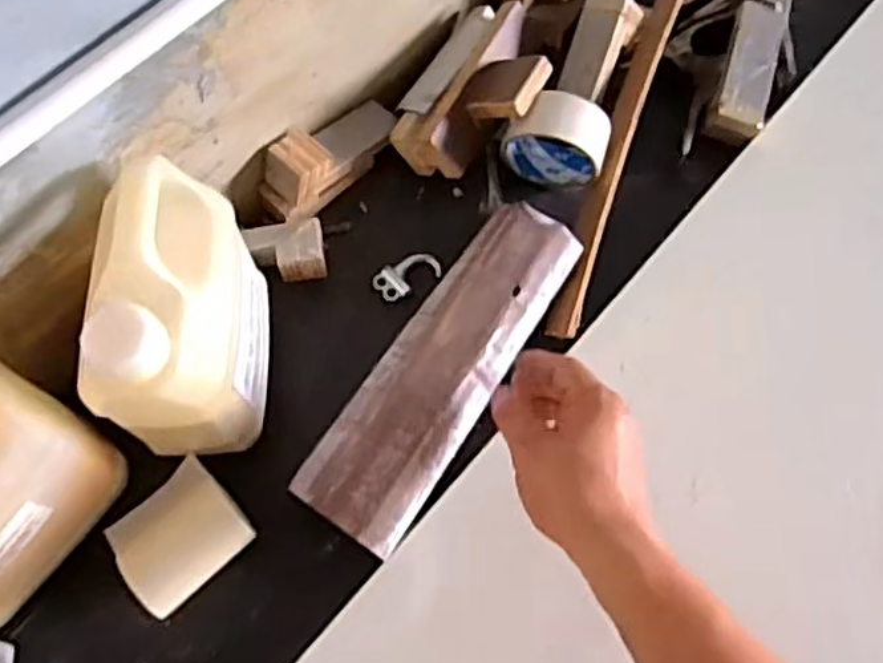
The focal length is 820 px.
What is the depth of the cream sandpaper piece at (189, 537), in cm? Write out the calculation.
Edges: (125, 584), (228, 493)
Real size ~ 9.6 cm
Size in pixels = sqrt((228 - 125)**2 + (584 - 493)**2) = 137 px
Distance from the camera = focal length * real size / size in pixels = 820 * 9.6 / 137 = 57.5 cm
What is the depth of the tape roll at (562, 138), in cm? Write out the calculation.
Edges: (502, 137), (610, 137)
Real size ~ 9.1 cm
Size in pixels = 610 - 502 = 108 px
Distance from the camera = focal length * real size / size in pixels = 820 * 9.1 / 108 = 69.1 cm
